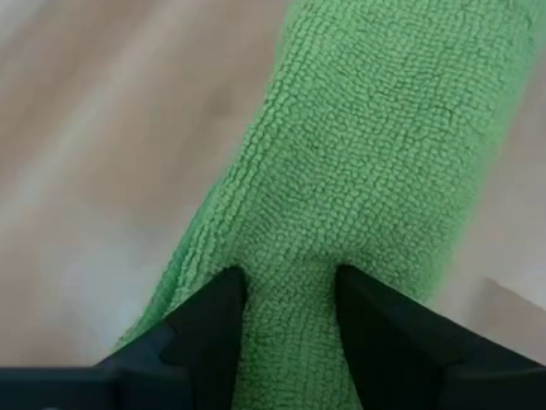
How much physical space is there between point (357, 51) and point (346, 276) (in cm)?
6.6

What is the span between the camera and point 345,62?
0.120m

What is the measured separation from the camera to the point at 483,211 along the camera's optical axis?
4.80 inches

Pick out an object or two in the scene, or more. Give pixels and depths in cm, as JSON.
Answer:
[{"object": "green towel", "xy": [394, 147], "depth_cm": 11.6}]

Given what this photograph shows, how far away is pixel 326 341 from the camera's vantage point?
0.339 feet

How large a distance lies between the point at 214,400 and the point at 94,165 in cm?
7.2

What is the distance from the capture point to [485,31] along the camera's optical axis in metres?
0.125

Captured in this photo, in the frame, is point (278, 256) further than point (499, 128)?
No

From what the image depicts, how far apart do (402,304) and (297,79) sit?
0.067m

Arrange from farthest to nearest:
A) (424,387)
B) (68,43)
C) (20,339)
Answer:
(68,43)
(20,339)
(424,387)

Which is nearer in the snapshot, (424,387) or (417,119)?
(424,387)

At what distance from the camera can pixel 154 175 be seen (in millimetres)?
111

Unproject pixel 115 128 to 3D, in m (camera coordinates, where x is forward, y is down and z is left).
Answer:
(0.114, -0.022, 0.045)

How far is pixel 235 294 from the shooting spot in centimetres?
8.9

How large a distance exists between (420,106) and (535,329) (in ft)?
0.224

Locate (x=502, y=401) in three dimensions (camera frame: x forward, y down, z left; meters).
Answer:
(0.046, 0.022, -0.025)

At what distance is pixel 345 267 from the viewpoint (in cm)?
10.5

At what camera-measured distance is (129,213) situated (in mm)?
108
